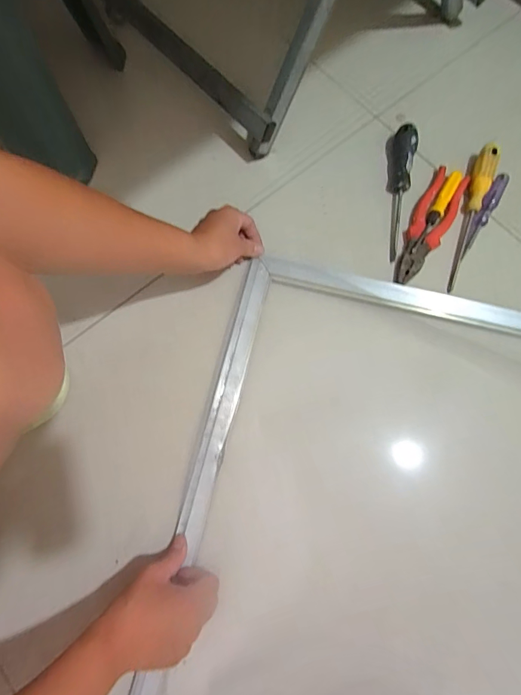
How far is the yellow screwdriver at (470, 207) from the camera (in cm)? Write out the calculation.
Opposite edges: (487, 143), (450, 293)
Actual size parallel to the image plane ≈ 20.7 cm
Apparent size = √((487 - 450)² + (293 - 143)²) = 154 px
Focal length ≈ 390 px
Depth = focal length · actual size / apparent size = 390 · 20.7 / 154 = 52.4 cm
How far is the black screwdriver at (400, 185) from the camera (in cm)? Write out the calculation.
Opposite edges: (414, 125), (389, 262)
Actual size parallel to the image plane ≈ 19.2 cm
Apparent size = √((414 - 389)² + (262 - 125)²) = 139 px
Depth = focal length · actual size / apparent size = 390 · 19.2 / 139 = 53.9 cm
